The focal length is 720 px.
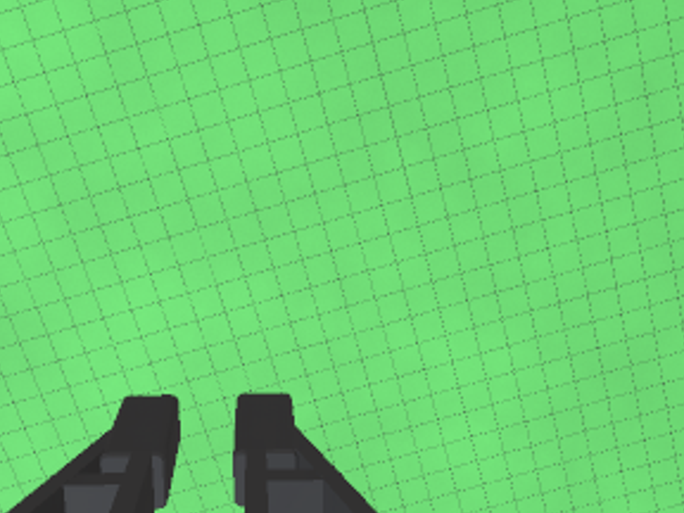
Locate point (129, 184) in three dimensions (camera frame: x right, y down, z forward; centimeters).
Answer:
(-6.9, -2.3, 23.0)

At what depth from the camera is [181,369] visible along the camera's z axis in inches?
9.66

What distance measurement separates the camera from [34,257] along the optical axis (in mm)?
232

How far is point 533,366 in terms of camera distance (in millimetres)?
259

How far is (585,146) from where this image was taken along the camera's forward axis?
0.243 m

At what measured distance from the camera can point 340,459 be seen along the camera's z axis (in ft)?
0.849

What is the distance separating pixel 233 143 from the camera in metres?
0.231

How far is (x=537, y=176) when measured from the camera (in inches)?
9.60

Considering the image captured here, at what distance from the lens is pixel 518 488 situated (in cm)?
26.9

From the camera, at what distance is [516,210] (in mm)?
246
